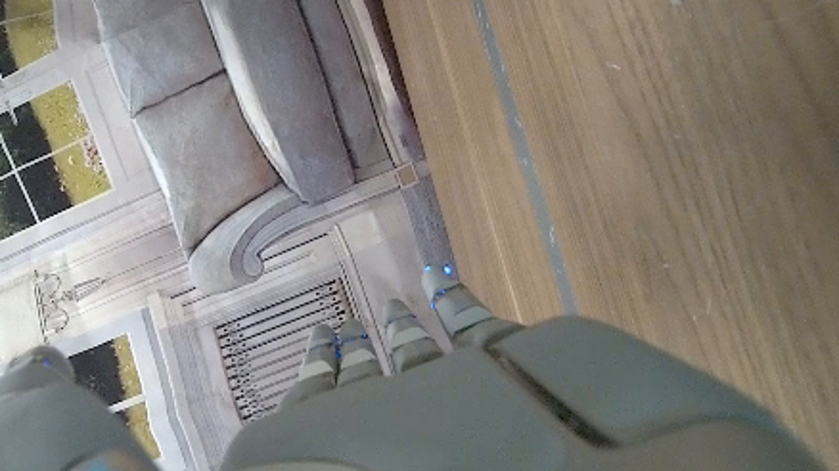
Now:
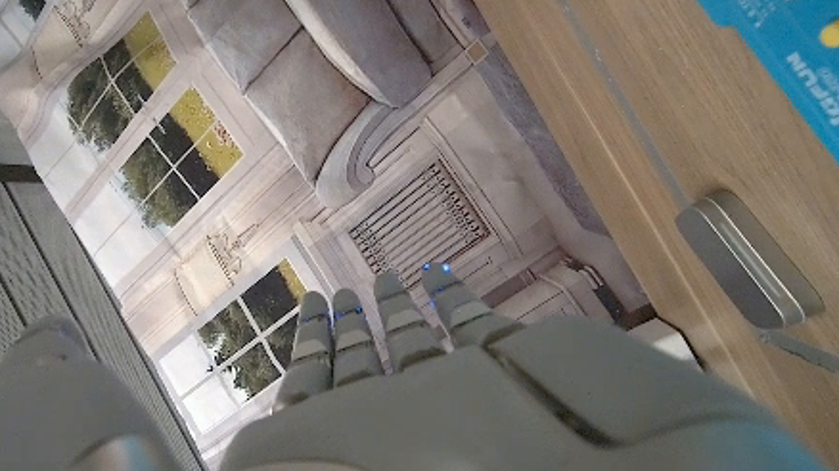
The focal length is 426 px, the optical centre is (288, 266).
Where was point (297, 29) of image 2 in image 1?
[218, 71]
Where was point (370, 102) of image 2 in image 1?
[280, 185]
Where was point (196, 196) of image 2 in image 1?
[35, 216]
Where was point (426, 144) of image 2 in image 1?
[329, 256]
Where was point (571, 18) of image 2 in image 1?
[528, 174]
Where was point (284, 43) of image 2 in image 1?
[198, 79]
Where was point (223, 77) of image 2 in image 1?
[112, 87]
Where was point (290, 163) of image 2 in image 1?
[167, 219]
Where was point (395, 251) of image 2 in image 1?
[264, 370]
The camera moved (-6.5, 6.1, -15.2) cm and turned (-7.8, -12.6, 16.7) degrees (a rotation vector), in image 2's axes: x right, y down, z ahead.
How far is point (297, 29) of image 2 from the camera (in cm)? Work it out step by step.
In image 1: (218, 71)
Lens distortion: small, but non-square pixels can throw off triangulation
Depth by eye ~ 71.5 cm
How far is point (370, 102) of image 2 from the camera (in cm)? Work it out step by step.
In image 1: (280, 185)
Lens distortion: small, but non-square pixels can throw off triangulation
Depth by eye ~ 71.3 cm
